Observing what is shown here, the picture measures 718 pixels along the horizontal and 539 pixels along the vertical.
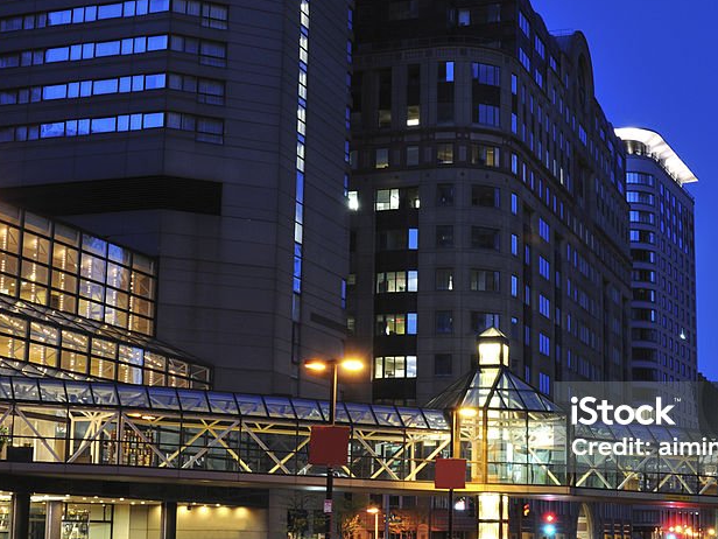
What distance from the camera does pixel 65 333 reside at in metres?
65.8

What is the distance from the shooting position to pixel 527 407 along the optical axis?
217ft

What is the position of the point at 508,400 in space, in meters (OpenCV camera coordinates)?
(7.92, 6.94, 66.39)

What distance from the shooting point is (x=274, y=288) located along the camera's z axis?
3163 inches

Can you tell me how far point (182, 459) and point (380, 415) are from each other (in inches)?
396

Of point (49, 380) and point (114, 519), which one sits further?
point (114, 519)

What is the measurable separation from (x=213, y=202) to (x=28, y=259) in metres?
14.9

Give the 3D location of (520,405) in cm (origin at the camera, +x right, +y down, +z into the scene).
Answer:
(851, 716, 6616)

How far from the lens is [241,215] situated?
80.1m

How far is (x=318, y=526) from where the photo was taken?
76.1 meters

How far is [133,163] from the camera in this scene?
266 ft

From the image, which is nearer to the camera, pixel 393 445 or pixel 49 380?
pixel 49 380

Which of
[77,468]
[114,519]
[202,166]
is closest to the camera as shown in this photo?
[77,468]

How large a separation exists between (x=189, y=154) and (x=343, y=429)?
35.1 meters

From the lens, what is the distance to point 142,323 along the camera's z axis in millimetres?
77847

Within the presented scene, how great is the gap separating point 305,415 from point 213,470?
615cm

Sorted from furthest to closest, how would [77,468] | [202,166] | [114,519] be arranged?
[202,166]
[114,519]
[77,468]

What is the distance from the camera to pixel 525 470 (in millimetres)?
64585

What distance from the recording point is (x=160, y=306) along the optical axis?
7850 cm

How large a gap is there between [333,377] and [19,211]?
23454 mm

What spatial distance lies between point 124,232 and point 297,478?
27347 mm

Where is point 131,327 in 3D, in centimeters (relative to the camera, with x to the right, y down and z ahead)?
(-1364, 347, 7675)

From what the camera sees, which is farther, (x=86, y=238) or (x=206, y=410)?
(x=86, y=238)
